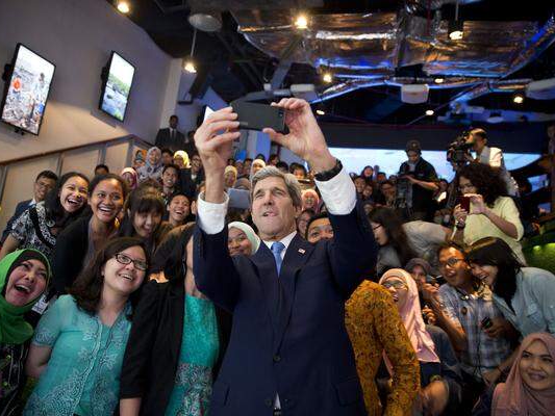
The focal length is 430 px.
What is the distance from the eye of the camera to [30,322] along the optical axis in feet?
7.51

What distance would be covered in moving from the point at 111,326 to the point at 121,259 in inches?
12.4

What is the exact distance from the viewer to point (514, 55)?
22.6 ft

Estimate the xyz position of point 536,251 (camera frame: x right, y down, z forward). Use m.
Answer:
(2.76, 0.46, 4.69)

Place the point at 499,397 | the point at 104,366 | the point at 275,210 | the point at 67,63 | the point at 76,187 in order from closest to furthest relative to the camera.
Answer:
the point at 275,210 → the point at 104,366 → the point at 499,397 → the point at 76,187 → the point at 67,63

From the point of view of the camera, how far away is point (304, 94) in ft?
31.5

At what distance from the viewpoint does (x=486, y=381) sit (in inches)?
102

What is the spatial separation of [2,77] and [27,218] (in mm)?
4284

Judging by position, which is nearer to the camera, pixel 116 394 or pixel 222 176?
pixel 222 176

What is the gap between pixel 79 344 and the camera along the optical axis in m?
1.93

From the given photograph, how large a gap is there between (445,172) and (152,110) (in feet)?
26.3

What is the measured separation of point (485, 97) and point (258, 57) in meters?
6.13

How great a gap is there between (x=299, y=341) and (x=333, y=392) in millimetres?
167

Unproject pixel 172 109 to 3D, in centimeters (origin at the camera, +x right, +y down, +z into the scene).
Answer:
(-245, -229, 1007)

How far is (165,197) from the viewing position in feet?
17.4

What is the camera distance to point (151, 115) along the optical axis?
32.1 ft

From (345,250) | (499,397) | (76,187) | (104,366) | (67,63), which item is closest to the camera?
(345,250)

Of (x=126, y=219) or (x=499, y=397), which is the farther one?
(x=126, y=219)

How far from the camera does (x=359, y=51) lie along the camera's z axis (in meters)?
7.06

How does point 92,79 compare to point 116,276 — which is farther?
point 92,79

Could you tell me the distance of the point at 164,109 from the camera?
33.0 ft

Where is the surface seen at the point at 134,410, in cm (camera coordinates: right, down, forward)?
(-58, 83, 176)

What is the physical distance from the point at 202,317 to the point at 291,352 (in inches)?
34.1
